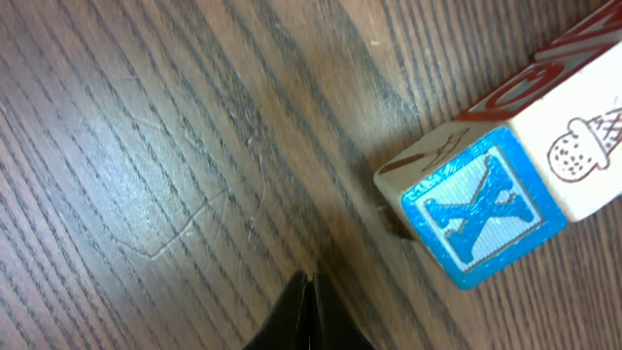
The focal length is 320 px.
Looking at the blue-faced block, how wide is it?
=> The estimated width of the blue-faced block is 1.2 inches.
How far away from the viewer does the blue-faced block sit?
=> From the lens, the blue-faced block is about 2.9 inches away.
